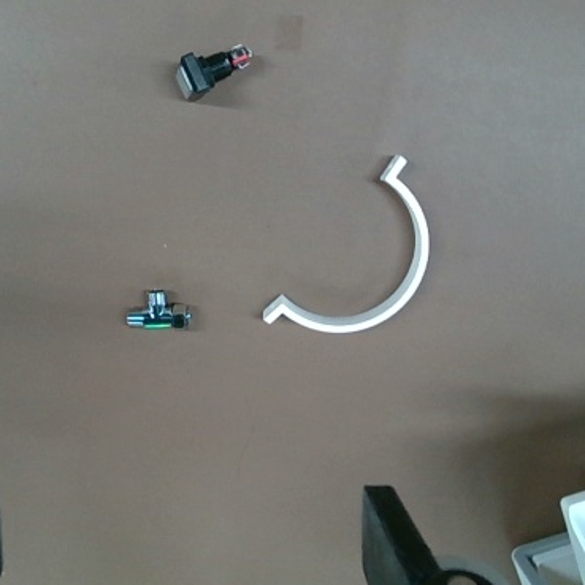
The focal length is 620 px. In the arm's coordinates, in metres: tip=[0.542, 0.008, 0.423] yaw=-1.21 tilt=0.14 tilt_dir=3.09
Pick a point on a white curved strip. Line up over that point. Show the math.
White curved strip: pixel (340, 325)
Going straight down, the gripper lands at: (238, 236)
Offset right in the picture ≈ 0.094 m
Offset up in the picture ≈ -0.082 m
Picture right, in the arm's axes = (cos(yaw), sin(yaw)) = (cos(-1.21), sin(-1.21)) = (0.353, -0.936)
Picture up, in the arm's axes = (-sin(yaw), cos(yaw)) = (0.936, 0.353)
Move = offset right · picture right + offset up · picture up = 0.094 · (0.353, -0.936) + (-0.082) · (0.936, 0.353) = (-0.044, -0.117) m
Goal = tip + move = (0.542, 0.008) + (-0.044, -0.117) = (0.498, -0.109) m
Length of the move = √((-0.044)² + (-0.117)²) = 0.125 m
Lined up to begin with (within 0.02 m)? 0.125 ≥ 0.02, so no
